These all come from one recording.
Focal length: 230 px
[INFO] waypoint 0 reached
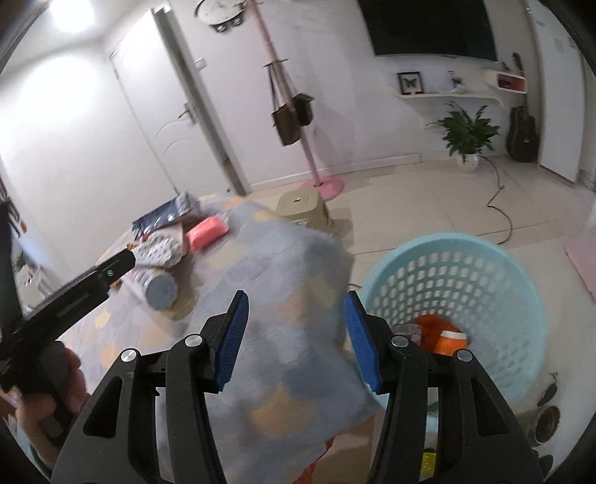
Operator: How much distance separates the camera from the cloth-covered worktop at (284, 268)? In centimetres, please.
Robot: 24.3 cm from the camera.
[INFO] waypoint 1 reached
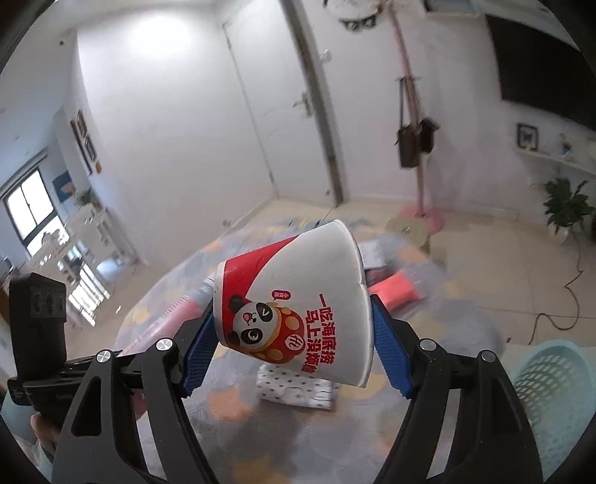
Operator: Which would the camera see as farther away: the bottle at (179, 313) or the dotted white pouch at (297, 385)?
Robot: the dotted white pouch
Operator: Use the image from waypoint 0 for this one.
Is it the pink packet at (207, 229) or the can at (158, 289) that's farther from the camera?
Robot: The pink packet is the more distant one.
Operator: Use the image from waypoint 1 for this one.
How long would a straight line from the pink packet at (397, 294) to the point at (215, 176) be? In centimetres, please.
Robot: Close to 181.2 cm.
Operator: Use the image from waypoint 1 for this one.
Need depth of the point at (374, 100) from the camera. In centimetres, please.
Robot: I'd say 129.4 cm.
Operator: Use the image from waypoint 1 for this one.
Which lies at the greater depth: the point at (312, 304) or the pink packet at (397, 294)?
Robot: The pink packet at (397, 294) is the more distant one.
